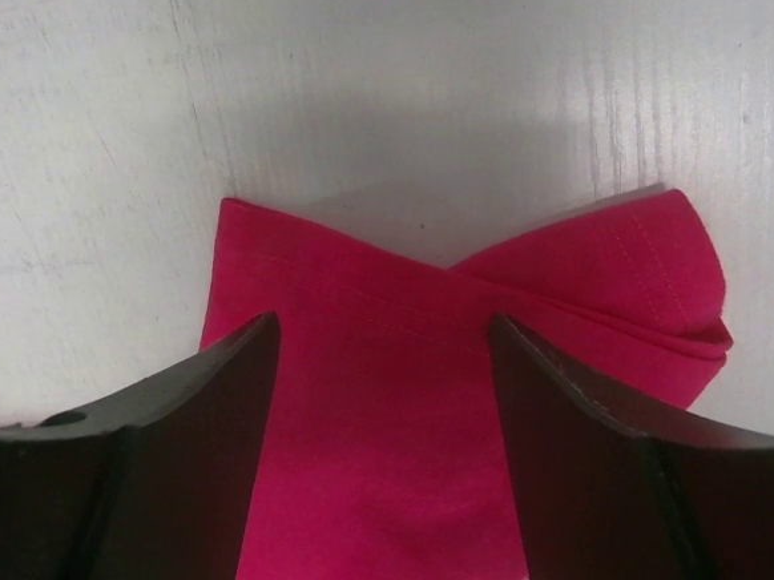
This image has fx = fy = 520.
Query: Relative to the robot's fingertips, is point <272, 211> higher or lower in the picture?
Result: Higher
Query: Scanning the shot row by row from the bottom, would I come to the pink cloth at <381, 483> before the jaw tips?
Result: Yes
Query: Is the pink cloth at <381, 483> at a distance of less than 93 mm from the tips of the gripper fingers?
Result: Yes
